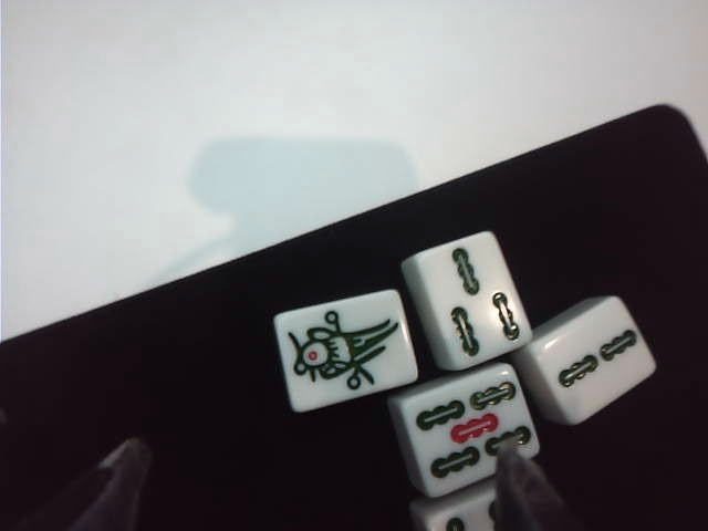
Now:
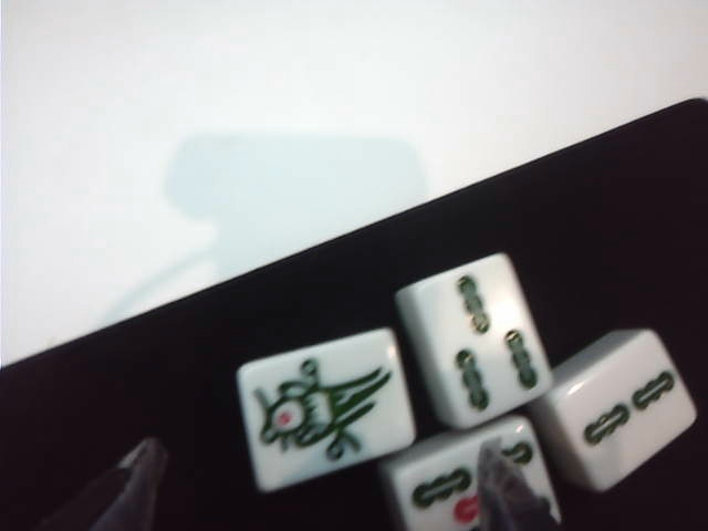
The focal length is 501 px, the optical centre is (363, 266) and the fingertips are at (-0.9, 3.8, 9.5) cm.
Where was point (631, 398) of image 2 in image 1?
[599, 350]
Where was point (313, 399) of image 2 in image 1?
[335, 342]
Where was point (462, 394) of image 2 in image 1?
[457, 343]
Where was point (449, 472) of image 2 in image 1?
[446, 404]
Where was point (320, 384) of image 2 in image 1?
[340, 330]
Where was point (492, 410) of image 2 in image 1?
[482, 356]
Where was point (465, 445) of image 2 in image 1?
[458, 383]
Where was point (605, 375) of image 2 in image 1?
[577, 332]
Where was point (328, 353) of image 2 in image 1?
[346, 307]
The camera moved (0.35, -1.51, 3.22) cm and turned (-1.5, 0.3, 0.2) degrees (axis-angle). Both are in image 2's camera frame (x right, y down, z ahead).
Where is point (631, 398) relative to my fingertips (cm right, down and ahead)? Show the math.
Match in image 1: (599, 350)
Lens distortion: small
Without the rotation = (599, 350) rotated by (1.5, -0.3, -0.2) degrees = (595, 336)
Parallax in y = 336 − 398 = -62 px
Pixels from centre = 336 − 266 = 70 px
Depth = (focal length × move down − pixels from centre × move ahead) ÷ parallax = (501 × (-1.51) − 70 × 3.22) ÷ (-62) = (-756.51 − 225.4) ÷ (-62) = -981.91 ÷ (-62) = 15.8 cm
Right of the camera = (x − centre x) × depth ÷ focal length = (631 − 363) × 15.8 ÷ 501 = 8.5 cm
Down from the camera = (y − centre y) × depth ÷ focal length = (398 − 266) × 15.8 ÷ 501 = 4.2 cm
From the fingertips = (right, down, depth) − fingertips = (8.5, 4.2, 15.8) − (-0.9, 3.8, 9.5) = (9.4, 0.4, 6.3) cm
If I closed now, would that point be between the fingertips? no
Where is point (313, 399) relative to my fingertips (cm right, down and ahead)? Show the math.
Match in image 1: (335, 342)
Lens distortion: small
Without the rotation = (335, 342) rotated by (1.5, -0.3, -0.2) degrees = (333, 329)
Parallax in y = 329 − 399 = -70 px
Pixels from centre = 329 − 266 = 63 px
Depth = (focal length × move down − pixels from centre × move ahead) ÷ parallax = (501 × (-1.51) − 63 × 3.22) ÷ (-70) = (-756.51 − 202.86) ÷ (-70) = -959.37 ÷ (-70) = 13.7 cm
Right of the camera = (x − centre x) × depth ÷ focal length = (313 − 363) × 13.7 ÷ 501 = -1.4 cm
Down from the camera = (y − centre y) × depth ÷ focal length = (399 − 266) × 13.7 ÷ 501 = 3.6 cm
From the fingertips = (right, down, depth) − fingertips = (-1.4, 3.6, 13.7) − (-0.9, 3.8, 9.5) = (-0.5, -0.2, 4.2) cm
If I closed now, would that point be between the fingertips? no
